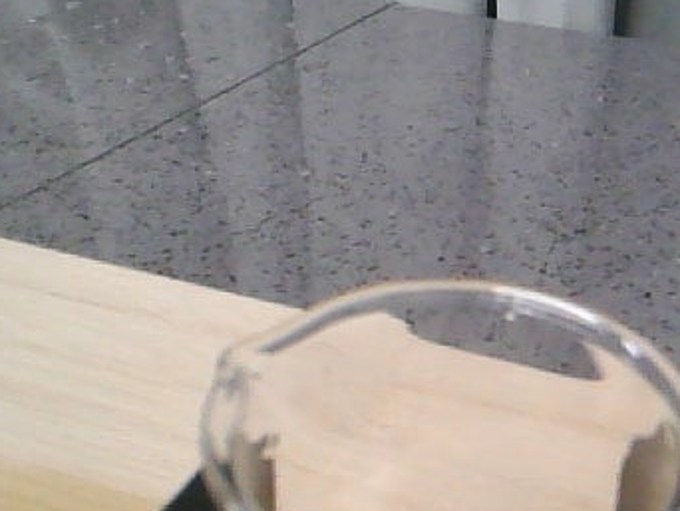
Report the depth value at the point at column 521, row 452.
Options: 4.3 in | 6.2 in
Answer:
4.3 in
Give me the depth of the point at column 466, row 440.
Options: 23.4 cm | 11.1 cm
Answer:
11.1 cm
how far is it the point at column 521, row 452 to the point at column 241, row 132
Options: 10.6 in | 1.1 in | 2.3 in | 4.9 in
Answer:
10.6 in
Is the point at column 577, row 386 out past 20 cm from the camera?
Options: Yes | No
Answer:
No
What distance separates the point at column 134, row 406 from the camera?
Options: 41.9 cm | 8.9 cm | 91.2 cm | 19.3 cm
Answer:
19.3 cm
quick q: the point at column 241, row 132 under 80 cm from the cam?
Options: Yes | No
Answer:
Yes
